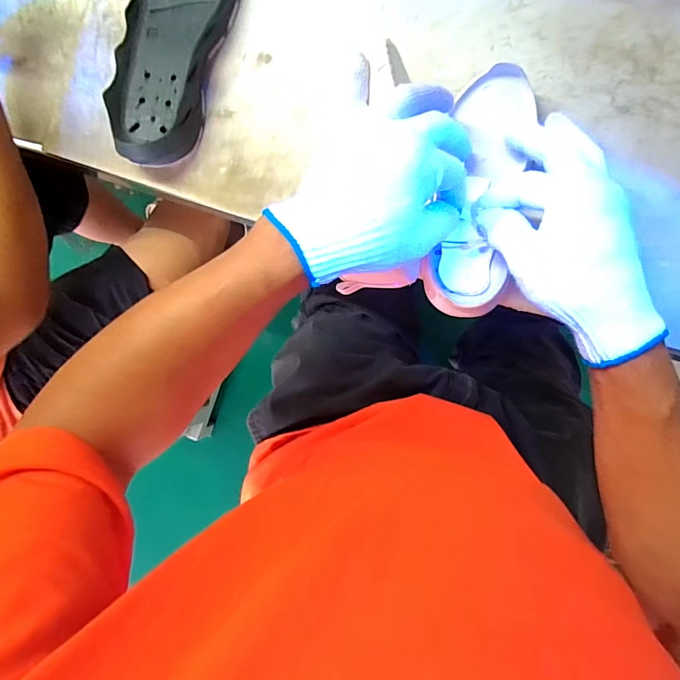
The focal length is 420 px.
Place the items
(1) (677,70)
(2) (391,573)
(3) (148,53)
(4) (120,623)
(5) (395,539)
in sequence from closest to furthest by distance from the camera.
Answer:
(4) (120,623) → (2) (391,573) → (5) (395,539) → (1) (677,70) → (3) (148,53)

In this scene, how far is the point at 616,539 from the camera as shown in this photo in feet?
1.067

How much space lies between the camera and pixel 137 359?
11.06 inches

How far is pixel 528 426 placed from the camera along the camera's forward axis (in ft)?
1.629

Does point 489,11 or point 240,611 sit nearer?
point 240,611

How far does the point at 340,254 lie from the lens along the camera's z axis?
268 millimetres

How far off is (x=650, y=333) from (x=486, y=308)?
113mm

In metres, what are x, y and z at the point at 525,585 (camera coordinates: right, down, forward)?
(0.109, 0.142, 0.254)

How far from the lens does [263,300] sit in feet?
0.913

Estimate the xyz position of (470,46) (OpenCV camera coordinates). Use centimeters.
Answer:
(12.1, -27.3, 36.2)

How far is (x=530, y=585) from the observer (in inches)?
9.99

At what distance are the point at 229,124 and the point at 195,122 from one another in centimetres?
3.2

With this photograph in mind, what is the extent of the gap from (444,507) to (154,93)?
0.453 meters

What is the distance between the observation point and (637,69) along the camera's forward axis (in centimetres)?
33.5

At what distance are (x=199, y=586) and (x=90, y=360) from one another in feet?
0.518

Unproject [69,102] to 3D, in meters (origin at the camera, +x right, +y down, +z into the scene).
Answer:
(-0.288, -0.255, 0.440)

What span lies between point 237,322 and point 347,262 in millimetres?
85

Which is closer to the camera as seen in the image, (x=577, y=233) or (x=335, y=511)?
(x=577, y=233)

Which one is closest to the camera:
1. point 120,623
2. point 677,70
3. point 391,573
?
point 120,623

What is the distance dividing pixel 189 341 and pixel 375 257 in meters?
0.135

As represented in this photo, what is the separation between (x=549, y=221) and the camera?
11.39 inches

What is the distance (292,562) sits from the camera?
287 mm

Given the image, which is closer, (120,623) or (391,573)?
(120,623)
